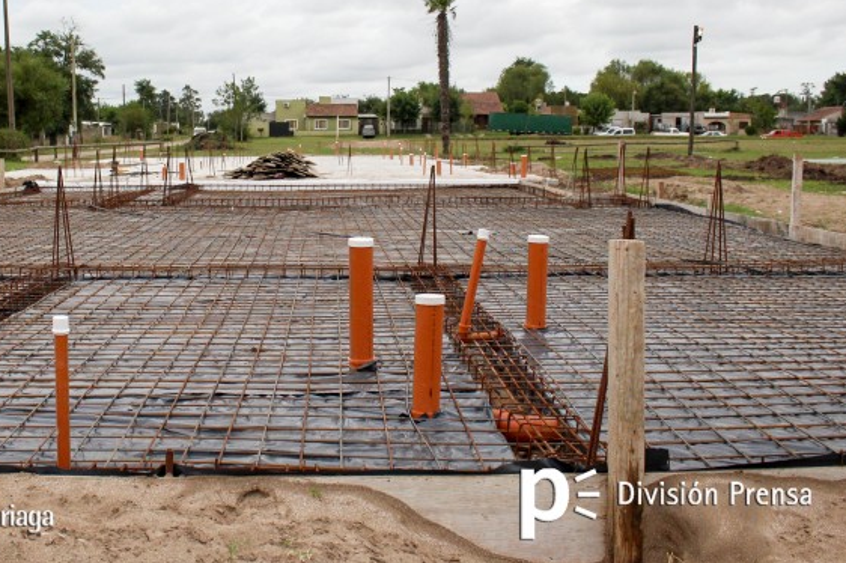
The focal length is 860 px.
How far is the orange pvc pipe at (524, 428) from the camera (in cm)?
368.8
